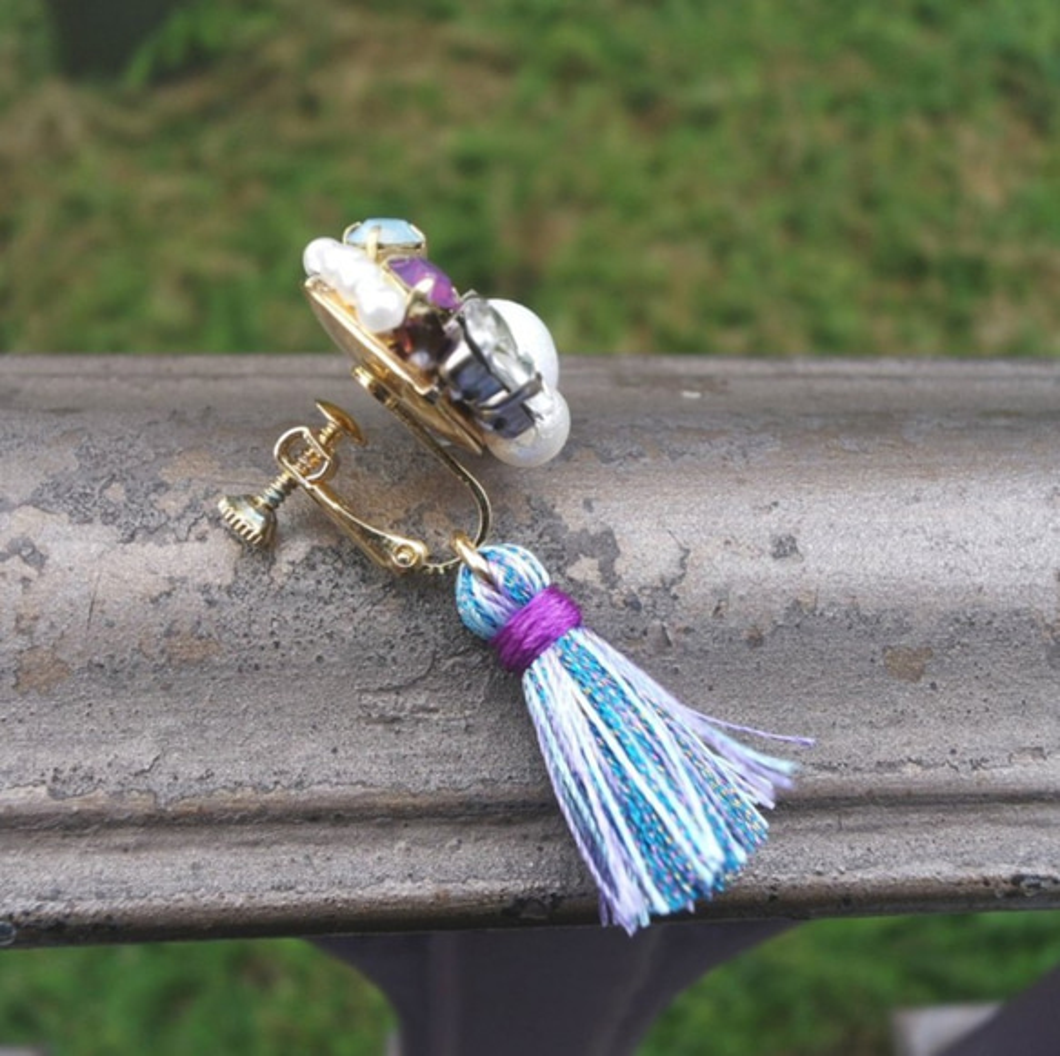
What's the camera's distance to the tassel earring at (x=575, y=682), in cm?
12.6
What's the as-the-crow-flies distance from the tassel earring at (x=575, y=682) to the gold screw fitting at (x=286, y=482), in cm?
2.4
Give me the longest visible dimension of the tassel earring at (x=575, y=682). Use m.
0.051
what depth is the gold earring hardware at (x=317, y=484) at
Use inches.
5.0
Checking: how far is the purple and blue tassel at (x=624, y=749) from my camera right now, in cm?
12.8
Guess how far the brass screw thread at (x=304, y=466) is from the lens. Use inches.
5.1
